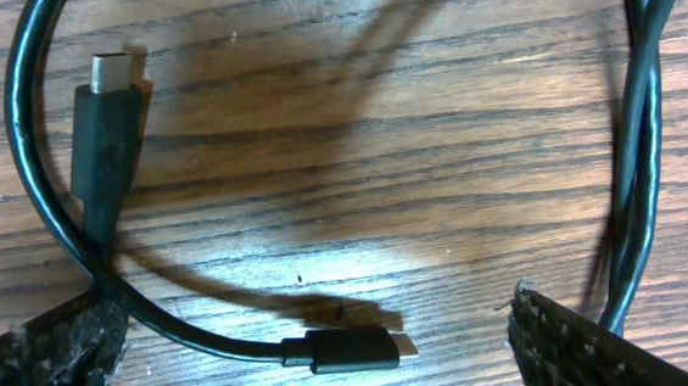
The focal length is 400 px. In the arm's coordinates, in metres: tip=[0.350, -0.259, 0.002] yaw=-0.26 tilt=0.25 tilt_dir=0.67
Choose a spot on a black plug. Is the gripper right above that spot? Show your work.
Black plug: at (108, 99)
Going straight down, the gripper lands at: (314, 287)
Offset right in the image ≈ -0.042 m
Offset up in the image ≈ 0.049 m
Image right, in the arm's axes = (cos(yaw), sin(yaw)) = (cos(-0.26), sin(-0.26)) = (0.966, -0.257)
Image up, in the arm's axes = (-sin(yaw), cos(yaw)) = (0.257, 0.966)
Move = offset right × image right + offset up × image up = -0.042 × (0.966, -0.257) + 0.049 × (0.257, 0.966) = (-0.028, 0.058) m
Goal = tip + move = (0.350, -0.259) + (-0.028, 0.058) = (0.322, -0.201) m
Distance to move = √((-0.028)² + 0.058²) = 0.064 m
Lined up (within 0.02 m)? 0.064 ≥ 0.02, so no
